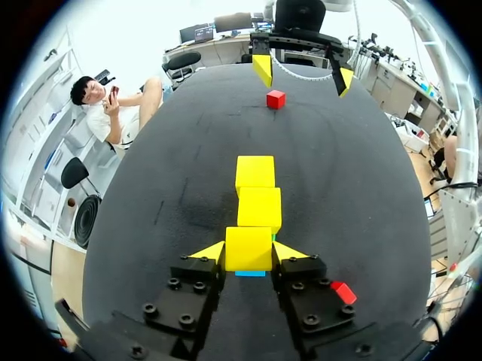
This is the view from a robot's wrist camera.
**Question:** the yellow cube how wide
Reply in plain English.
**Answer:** About 3 centimetres across.

